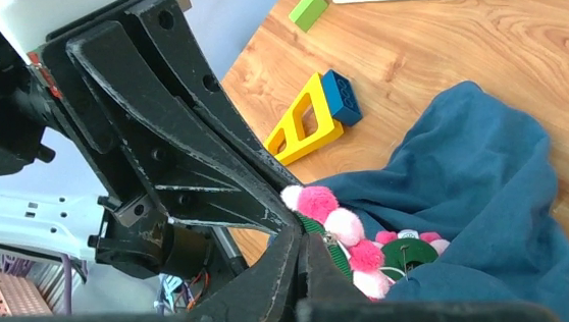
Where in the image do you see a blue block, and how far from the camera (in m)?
(341, 97), 0.488 metres
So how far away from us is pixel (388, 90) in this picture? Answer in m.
0.479 metres
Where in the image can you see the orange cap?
no orange cap in this image
